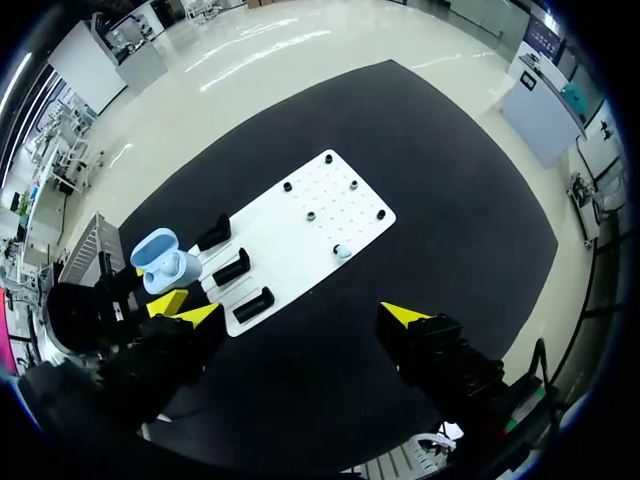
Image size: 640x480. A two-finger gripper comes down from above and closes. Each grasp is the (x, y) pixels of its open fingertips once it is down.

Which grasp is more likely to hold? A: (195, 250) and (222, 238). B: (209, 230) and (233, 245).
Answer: B

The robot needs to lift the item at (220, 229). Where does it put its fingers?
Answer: [[215, 221], [223, 255]]

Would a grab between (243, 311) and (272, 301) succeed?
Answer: No

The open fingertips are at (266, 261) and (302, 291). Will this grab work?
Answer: No

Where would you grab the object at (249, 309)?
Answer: [[249, 293], [267, 319]]

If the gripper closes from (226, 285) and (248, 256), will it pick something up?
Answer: No

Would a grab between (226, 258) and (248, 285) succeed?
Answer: Yes

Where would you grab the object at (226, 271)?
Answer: [[230, 259], [244, 283]]

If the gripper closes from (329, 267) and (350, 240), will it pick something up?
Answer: Yes

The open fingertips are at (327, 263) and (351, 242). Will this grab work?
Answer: Yes

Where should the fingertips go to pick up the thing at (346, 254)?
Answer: [[330, 263], [348, 244]]

